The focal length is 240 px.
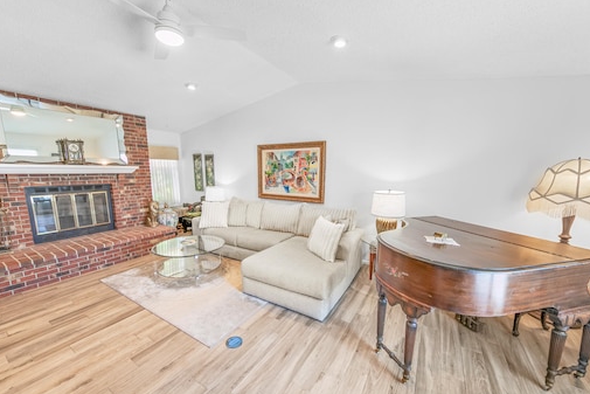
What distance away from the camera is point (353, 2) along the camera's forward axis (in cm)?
169

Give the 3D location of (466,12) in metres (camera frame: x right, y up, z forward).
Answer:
(1.09, 1.17, 1.66)

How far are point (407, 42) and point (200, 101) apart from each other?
293cm

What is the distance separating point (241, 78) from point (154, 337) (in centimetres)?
309

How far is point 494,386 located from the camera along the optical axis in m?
1.55

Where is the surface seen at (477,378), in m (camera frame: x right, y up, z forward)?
(1.22, -1.23, 1.61)

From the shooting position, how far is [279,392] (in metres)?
1.45

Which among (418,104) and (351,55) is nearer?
(351,55)

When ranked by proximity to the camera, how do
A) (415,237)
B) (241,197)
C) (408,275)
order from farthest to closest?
(241,197)
(415,237)
(408,275)

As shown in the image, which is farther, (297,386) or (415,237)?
(415,237)

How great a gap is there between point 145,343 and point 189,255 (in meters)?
0.98

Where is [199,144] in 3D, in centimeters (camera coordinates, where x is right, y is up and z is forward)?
(-197, 104, 485)

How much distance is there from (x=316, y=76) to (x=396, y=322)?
3.02m

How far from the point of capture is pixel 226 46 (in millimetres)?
2491

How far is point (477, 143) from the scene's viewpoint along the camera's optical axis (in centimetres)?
272

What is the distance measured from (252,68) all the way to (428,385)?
3.49 meters

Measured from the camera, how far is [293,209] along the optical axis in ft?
12.1

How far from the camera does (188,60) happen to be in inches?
104

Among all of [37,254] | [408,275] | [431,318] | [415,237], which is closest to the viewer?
[408,275]

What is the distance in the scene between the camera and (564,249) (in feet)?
5.18

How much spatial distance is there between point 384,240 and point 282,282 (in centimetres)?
109

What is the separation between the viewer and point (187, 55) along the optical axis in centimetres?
256

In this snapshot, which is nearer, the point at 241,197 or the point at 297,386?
the point at 297,386
